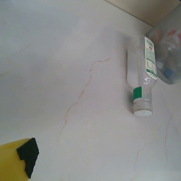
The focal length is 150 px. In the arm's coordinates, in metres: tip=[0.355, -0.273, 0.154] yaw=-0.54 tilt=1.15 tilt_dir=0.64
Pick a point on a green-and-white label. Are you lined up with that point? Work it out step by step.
Green-and-white label: at (150, 60)
Spot straight below the gripper: (38, 162)
Gap right in the image ≈ 0.181 m
Gap up in the image ≈ 0.223 m
Image right, in the arm's axes = (cos(yaw), sin(yaw)) = (cos(-0.54), sin(-0.54)) = (0.858, -0.514)
Image up, in the arm's axes = (-sin(yaw), cos(yaw)) = (0.514, 0.858)
Move = gap right * image right + gap up * image up = 0.181 * (0.858, -0.514) + 0.223 * (0.514, 0.858) = (0.270, 0.098) m
Target = tip + move = (0.355, -0.273) + (0.270, 0.098) = (0.625, -0.175) m
Distance to move = sqrt(0.270^2 + 0.098^2) = 0.287 m
Lined up (within 0.02 m)? 0.287 >= 0.02, so no
